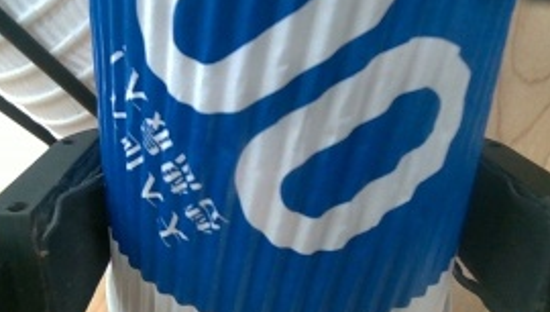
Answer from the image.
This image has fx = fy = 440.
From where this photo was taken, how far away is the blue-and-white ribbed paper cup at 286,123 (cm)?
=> 5.4
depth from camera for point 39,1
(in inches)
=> 5.7
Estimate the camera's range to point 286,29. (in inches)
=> 2.0
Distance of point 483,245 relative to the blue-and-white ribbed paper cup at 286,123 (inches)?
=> 1.9
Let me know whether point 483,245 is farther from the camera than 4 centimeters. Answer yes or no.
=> yes
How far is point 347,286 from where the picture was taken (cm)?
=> 6.5
